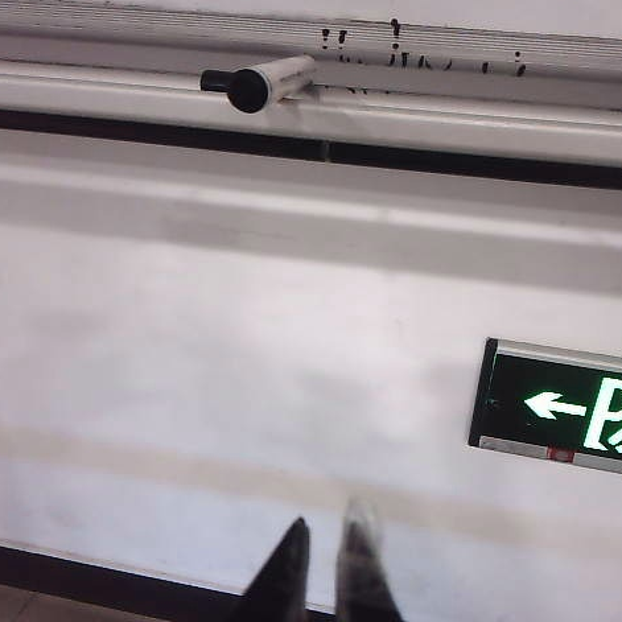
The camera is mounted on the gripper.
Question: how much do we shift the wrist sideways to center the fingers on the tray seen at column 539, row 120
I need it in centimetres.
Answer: right by 8.4cm

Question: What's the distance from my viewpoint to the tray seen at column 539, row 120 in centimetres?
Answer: 27.0cm

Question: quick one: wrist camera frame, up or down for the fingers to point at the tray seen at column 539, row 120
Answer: up

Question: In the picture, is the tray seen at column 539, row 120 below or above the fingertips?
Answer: above

